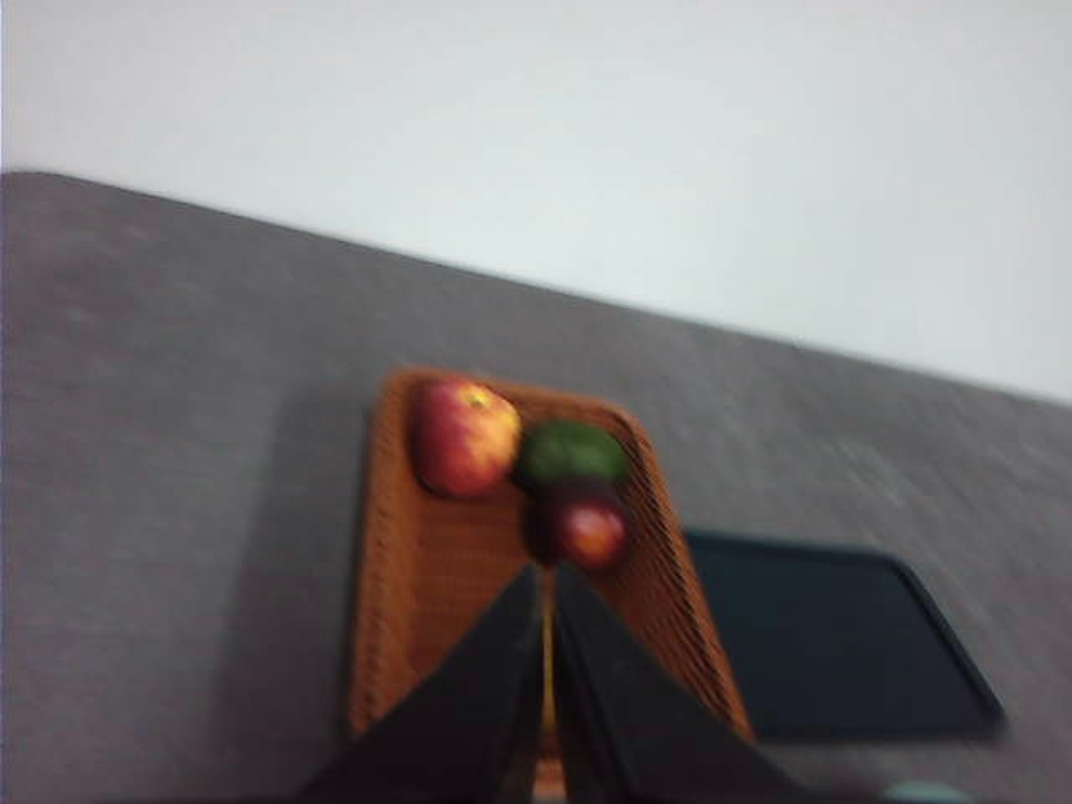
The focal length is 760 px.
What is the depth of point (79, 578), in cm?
39.3
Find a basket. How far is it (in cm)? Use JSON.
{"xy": [441, 556], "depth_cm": 46.9}
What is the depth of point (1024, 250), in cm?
91.3
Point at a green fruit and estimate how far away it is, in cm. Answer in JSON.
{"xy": [560, 451], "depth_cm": 51.4}
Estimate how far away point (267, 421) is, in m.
0.528
